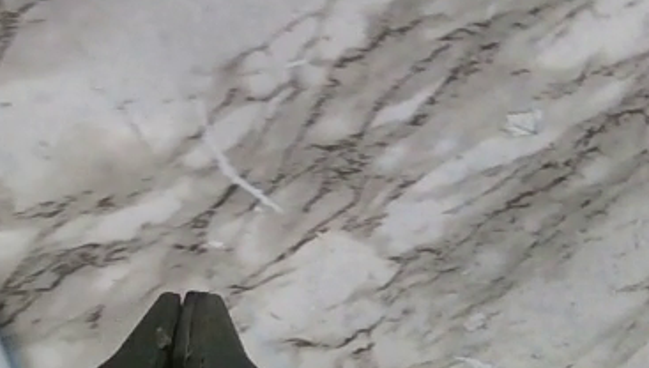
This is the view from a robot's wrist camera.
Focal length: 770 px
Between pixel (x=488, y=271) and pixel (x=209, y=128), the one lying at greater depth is pixel (x=488, y=271).
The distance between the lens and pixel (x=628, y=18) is 0.219m.
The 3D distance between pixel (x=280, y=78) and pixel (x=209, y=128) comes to 0.022m.
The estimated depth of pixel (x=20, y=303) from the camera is 0.198m.
